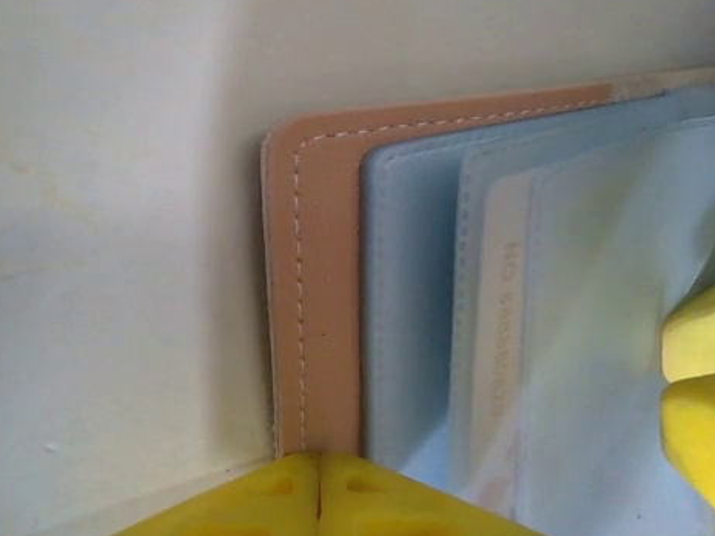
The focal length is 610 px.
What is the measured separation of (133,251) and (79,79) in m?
0.020

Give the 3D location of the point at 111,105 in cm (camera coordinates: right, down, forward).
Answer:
(-2.7, -1.8, 6.4)

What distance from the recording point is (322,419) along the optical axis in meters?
0.088

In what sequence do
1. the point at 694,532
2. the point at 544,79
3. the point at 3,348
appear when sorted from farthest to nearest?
the point at 694,532 > the point at 544,79 > the point at 3,348

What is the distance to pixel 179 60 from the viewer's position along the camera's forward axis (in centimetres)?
6.6

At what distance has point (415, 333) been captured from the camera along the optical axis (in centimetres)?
8.8

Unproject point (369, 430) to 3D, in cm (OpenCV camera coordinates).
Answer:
(0.2, 2.4, 9.1)

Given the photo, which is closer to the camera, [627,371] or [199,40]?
[199,40]

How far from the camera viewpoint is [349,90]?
0.078 m

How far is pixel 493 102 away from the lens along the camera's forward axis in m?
0.087

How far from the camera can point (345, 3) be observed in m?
0.074

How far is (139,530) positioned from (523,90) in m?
0.079

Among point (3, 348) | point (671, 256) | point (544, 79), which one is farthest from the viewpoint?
point (671, 256)

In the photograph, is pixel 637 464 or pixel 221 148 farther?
pixel 637 464

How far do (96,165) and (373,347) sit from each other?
44 millimetres

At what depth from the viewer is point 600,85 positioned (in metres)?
0.098

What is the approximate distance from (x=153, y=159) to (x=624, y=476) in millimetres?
119

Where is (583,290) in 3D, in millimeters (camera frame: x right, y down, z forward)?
(38, 4, 105)

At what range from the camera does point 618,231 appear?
4.15 inches

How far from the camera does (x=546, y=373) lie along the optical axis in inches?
4.18

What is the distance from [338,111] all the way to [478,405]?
5.3cm

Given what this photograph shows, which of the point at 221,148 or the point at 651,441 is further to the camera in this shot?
the point at 651,441

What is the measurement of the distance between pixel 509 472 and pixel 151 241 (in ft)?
0.249
